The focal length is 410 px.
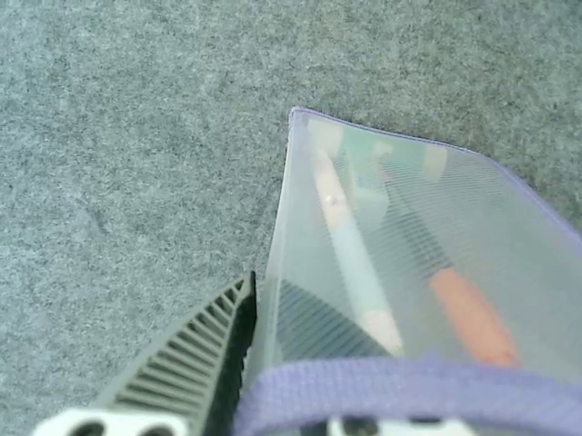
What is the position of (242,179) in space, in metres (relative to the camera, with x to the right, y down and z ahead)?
(-0.029, -0.024, 0.251)

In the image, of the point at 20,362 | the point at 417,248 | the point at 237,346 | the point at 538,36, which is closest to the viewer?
the point at 237,346

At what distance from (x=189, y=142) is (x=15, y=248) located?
0.389ft

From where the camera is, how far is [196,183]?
0.249 metres

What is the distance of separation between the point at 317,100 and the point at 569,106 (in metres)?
0.163

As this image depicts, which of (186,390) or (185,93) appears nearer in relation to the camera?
(186,390)

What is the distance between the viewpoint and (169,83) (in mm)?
251

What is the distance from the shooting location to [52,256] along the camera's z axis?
0.794 feet

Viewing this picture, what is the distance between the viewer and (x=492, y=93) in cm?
26.3

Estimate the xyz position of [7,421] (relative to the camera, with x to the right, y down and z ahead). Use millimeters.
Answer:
(-163, 118, 236)

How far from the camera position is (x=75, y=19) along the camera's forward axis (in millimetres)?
250

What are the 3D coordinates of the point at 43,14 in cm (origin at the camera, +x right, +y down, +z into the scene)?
(-15.0, -12.4, 24.9)

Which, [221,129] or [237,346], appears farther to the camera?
[221,129]

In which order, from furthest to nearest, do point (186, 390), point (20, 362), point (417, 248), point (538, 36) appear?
point (538, 36), point (20, 362), point (417, 248), point (186, 390)

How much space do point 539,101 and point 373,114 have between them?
0.357ft

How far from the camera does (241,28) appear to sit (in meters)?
0.256

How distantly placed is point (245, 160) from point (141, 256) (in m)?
0.085

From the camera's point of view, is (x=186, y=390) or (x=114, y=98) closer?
(x=186, y=390)

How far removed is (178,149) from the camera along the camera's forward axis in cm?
24.9

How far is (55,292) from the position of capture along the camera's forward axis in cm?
24.1

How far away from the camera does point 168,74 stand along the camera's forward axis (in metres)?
0.251

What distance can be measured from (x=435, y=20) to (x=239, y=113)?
0.139m

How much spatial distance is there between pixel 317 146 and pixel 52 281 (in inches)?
6.87
